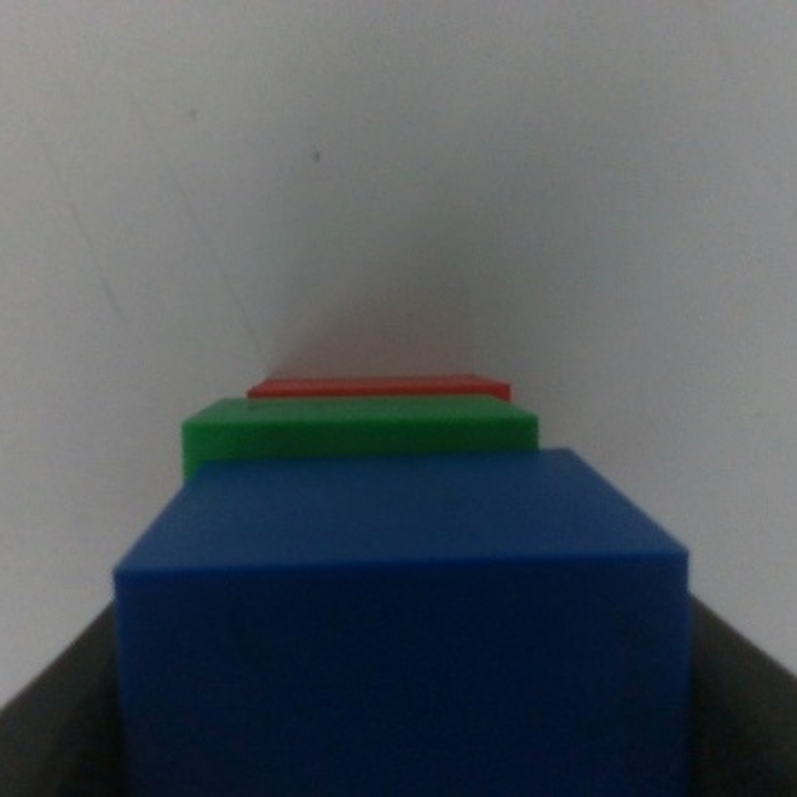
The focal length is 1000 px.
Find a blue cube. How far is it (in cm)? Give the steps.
Position in the image: (401, 620)
Endpoints: (118, 623), (687, 623)
Apparent size = 687 − 118 = 569 px
True size ≈ 5.4 cm
Distance = focal length × true size ÷ apparent size = 1000 × 5.4 ÷ 569 = 9.5 cm
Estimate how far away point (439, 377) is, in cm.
23.3
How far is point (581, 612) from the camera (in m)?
0.093
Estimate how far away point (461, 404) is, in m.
0.194
